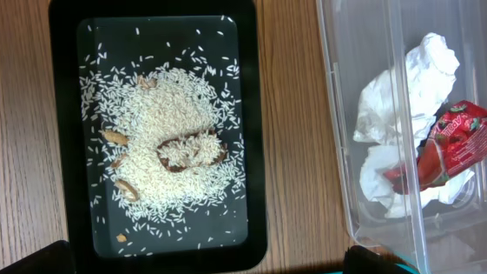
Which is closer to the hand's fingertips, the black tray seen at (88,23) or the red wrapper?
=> The black tray
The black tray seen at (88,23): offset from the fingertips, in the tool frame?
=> Left by 123 mm, up by 70 mm, forward by 243 mm
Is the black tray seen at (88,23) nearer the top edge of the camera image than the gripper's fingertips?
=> Yes
